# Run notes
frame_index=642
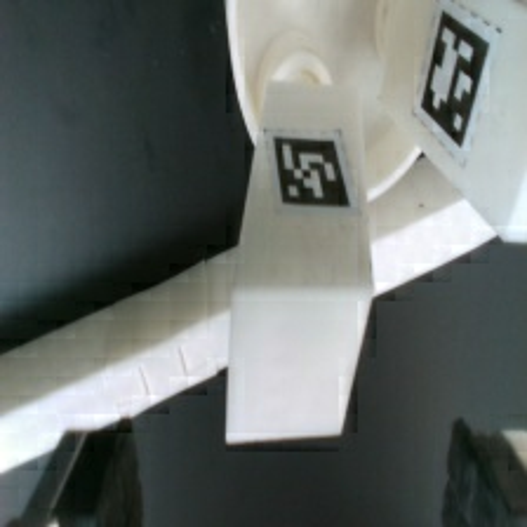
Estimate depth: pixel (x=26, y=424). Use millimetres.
186mm.

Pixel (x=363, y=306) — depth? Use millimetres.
97mm.

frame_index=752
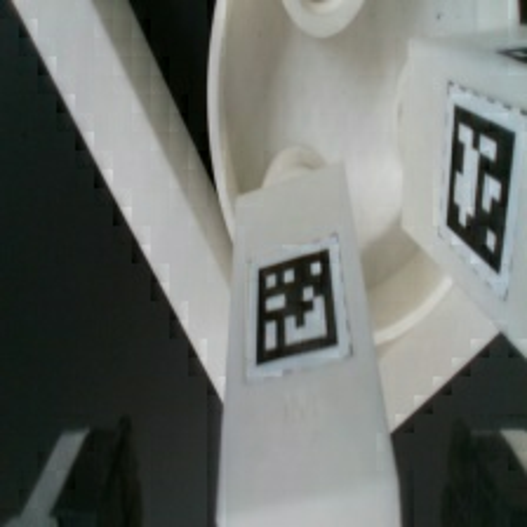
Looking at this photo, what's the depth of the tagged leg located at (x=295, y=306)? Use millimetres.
96mm.

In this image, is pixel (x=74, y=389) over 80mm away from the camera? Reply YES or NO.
YES.

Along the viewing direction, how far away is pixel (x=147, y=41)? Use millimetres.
146mm.

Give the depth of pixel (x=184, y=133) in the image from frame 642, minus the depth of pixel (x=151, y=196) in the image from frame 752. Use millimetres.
56mm.

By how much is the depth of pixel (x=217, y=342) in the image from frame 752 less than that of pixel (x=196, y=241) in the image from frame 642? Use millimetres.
63mm.

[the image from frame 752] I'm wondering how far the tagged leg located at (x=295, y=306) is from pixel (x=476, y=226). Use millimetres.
49mm.

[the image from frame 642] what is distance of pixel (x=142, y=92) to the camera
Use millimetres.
177mm.

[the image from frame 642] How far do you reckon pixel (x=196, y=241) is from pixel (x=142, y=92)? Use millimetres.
53mm.

